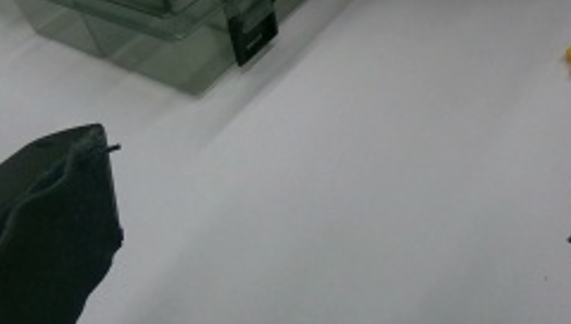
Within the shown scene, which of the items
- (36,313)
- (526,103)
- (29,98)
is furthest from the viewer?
(29,98)

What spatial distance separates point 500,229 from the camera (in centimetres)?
16.8

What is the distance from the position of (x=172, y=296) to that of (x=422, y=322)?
0.262 feet

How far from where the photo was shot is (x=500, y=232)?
167mm

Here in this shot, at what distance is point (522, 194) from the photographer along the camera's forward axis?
0.176m

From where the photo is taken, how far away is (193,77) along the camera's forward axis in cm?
22.7

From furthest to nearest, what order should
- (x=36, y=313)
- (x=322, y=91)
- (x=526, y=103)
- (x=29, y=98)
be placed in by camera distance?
(x=29, y=98) > (x=322, y=91) > (x=526, y=103) > (x=36, y=313)

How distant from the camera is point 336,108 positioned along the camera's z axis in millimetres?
217

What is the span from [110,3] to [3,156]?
0.267ft

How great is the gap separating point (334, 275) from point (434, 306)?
3.3 centimetres

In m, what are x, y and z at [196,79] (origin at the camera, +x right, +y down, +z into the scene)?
(-0.039, -0.036, 0.228)

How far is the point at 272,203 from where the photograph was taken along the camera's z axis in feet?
0.621

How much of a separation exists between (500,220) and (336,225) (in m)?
0.055

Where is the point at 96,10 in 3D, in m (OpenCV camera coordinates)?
(-0.080, -0.064, 0.223)

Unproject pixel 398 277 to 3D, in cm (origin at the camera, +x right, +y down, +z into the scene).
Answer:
(3.6, 3.7, 16.2)

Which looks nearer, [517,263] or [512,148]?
[517,263]

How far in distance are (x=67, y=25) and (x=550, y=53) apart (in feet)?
0.744

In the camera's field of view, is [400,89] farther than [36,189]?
Yes

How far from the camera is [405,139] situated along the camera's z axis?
200 millimetres

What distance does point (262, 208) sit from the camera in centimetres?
18.9

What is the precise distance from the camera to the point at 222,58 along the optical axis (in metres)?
0.235

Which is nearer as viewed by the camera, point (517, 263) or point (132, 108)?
point (517, 263)
